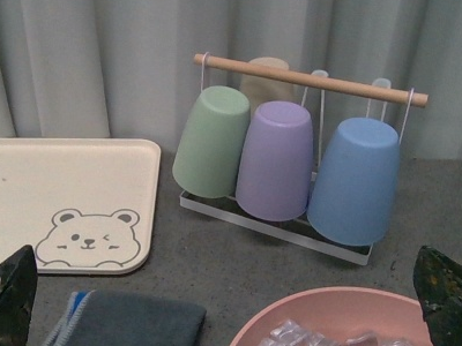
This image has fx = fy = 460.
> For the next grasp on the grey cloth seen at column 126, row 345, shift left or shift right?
left
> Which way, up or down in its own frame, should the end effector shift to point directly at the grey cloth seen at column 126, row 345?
down
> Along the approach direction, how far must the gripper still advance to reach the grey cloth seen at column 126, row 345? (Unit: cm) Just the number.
17.6
